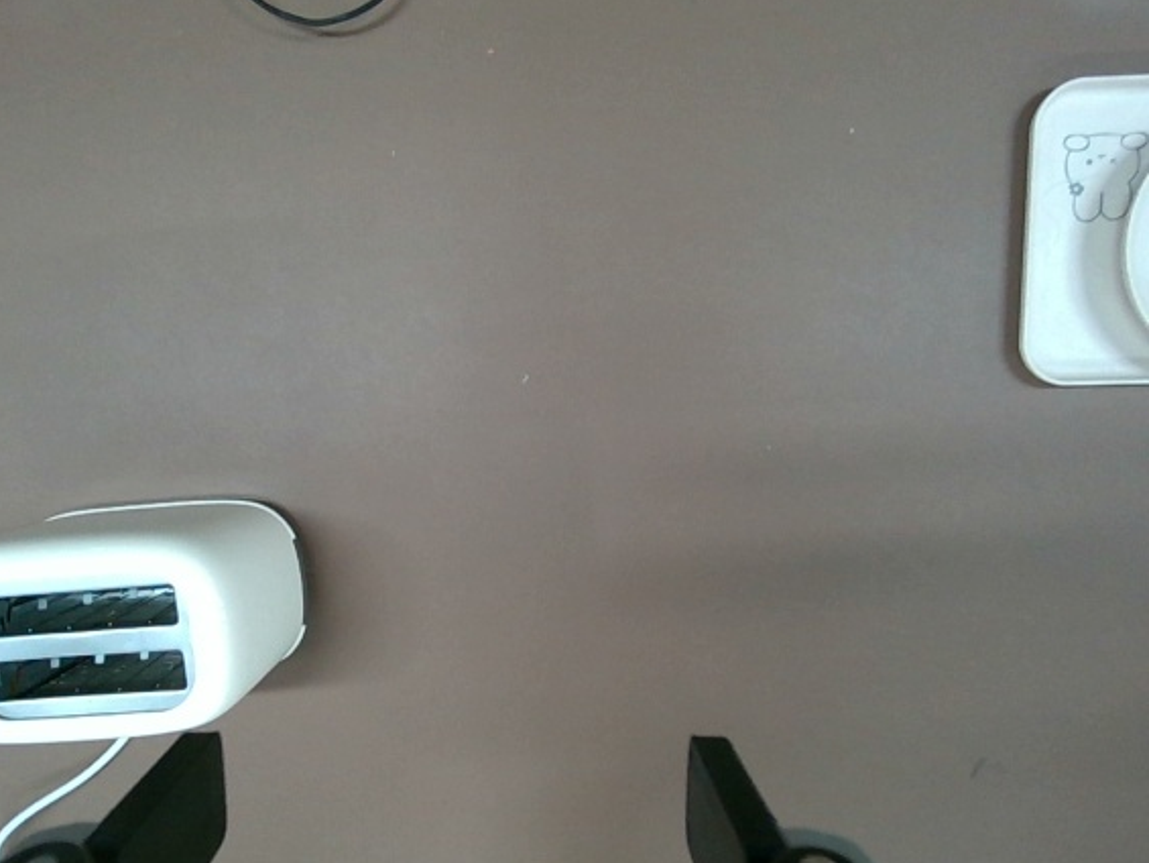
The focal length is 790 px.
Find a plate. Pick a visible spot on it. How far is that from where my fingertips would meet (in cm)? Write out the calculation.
Where the fingertips would meet: pixel (455, 783), depth ≈ 16.4 cm
Plate: pixel (1089, 165), depth ≈ 57.3 cm
Ahead = object depth - fingertip depth = 57.3 - 16.4 = 40.9 cm
Right of the fingertips ≈ 43.8 cm
Down from the fingertips ≈ -29.6 cm
Total distance = √(ahead² + right² + down²) = √(40.9² + 43.8² + (-29.6)²) = 66.8 cm
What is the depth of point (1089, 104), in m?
0.567
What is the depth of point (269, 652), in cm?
55.4
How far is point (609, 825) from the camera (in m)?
0.653
